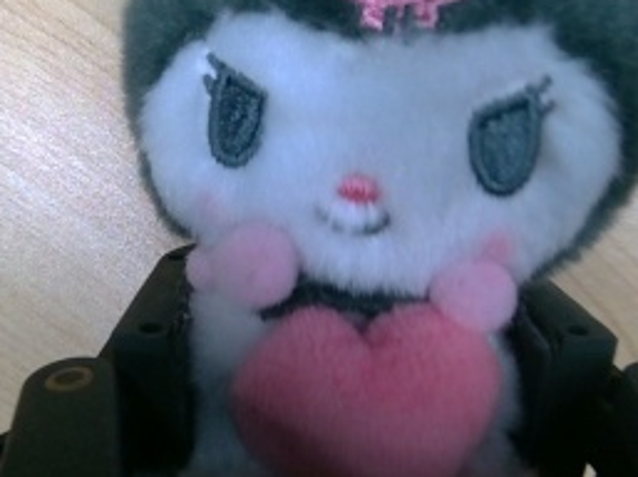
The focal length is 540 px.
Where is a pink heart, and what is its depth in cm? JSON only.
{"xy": [363, 408], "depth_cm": 6.8}
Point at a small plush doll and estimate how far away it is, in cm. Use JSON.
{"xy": [398, 118], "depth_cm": 6.5}
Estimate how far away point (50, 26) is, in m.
0.105
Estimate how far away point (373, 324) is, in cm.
7.1
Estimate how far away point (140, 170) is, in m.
0.110
